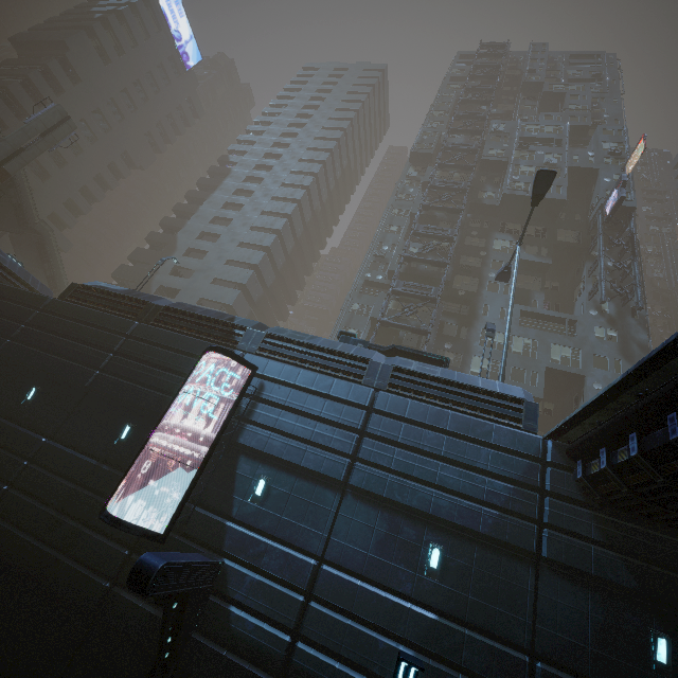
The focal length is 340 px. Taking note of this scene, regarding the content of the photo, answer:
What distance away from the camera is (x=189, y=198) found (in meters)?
47.7

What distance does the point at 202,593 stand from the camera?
383 inches

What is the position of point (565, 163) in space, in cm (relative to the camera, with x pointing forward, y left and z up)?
(3709, -2475, 1918)

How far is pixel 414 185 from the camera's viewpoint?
141 ft

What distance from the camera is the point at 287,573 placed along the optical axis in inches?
403

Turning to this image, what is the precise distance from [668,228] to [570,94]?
130 feet

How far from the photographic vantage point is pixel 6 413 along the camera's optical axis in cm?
1473

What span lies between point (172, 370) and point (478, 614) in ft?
45.5

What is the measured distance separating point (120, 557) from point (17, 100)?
178 feet

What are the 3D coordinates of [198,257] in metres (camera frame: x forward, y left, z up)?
(40.94, 16.95, 9.79)

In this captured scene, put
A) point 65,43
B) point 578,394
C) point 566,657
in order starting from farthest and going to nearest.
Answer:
1. point 65,43
2. point 578,394
3. point 566,657

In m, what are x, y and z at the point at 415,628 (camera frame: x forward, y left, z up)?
(9.23, -2.09, -7.89)

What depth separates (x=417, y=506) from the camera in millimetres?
10812

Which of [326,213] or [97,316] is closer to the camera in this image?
[97,316]

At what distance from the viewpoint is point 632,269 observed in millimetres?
29625

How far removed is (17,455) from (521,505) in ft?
61.8

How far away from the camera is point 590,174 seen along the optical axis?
36.8m

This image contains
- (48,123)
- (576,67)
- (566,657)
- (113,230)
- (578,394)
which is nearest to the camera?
(566,657)

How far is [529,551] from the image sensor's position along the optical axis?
988cm

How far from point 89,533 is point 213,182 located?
4781 centimetres

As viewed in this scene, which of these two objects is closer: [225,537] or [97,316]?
[225,537]

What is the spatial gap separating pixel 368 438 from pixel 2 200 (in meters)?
41.7

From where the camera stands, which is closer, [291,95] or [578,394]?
[578,394]
